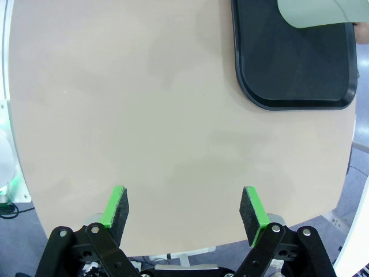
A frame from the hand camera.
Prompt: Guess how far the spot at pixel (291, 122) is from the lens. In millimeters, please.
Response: 301 mm.

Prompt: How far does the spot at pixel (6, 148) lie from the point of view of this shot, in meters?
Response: 0.32 m.

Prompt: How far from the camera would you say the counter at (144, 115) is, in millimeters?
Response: 266 mm.

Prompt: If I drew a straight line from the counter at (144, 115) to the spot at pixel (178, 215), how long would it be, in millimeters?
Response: 163 mm.

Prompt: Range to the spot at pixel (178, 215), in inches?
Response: 12 in.

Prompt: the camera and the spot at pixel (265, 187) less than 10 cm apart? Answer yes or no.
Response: No.

